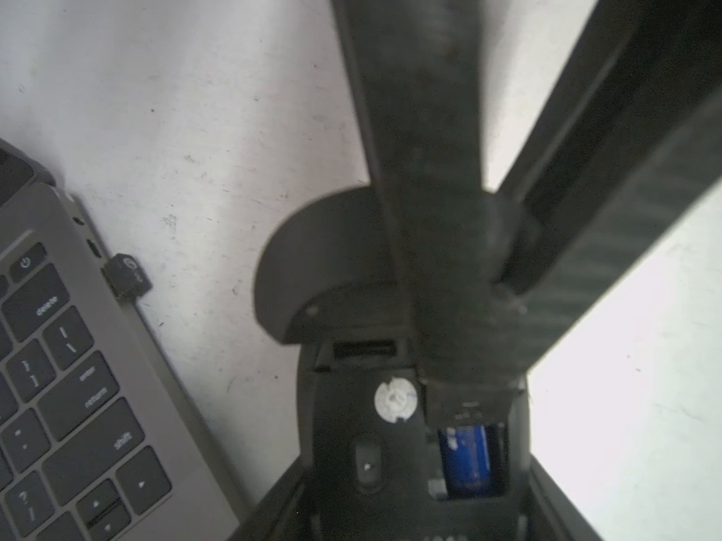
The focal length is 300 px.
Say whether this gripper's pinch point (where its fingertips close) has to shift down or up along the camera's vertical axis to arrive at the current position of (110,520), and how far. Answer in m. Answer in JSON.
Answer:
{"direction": "down", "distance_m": 0.030}

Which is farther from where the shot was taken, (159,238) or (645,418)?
(159,238)

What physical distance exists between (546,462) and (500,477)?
0.128 feet

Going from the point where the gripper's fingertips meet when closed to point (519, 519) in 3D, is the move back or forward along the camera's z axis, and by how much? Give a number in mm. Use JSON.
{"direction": "back", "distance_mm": 29}

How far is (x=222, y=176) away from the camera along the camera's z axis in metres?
0.12

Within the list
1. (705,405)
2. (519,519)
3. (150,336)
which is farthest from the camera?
(150,336)

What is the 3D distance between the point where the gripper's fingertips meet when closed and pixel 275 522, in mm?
42

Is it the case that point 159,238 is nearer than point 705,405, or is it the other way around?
point 705,405

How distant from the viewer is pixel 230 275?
12.0cm

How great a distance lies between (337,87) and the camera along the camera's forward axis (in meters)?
0.12

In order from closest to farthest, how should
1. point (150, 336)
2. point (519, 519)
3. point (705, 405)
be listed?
point (519, 519) → point (705, 405) → point (150, 336)

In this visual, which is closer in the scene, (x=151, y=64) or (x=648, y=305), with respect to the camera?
(x=648, y=305)

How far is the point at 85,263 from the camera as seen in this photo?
123 mm

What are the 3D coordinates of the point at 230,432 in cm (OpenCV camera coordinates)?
(-4.7, 5.5, 11.3)

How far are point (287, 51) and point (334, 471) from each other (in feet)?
0.45

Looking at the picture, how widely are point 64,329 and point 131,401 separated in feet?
0.12

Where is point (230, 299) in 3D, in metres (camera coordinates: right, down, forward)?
(-0.048, 0.010, 0.119)

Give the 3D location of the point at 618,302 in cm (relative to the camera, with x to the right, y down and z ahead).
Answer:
(8.5, 1.0, 9.2)

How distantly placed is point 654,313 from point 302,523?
118mm

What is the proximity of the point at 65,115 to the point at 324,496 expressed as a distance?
0.18 meters

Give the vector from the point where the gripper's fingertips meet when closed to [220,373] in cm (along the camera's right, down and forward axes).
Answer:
(-6.0, -1.7, 2.3)

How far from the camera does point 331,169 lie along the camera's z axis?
116mm

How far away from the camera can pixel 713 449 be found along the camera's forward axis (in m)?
0.08

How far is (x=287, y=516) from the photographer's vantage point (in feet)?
0.21

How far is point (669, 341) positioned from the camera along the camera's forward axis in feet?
0.29

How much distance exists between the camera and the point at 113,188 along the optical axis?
13.4 centimetres

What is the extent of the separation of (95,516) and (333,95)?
0.17 metres
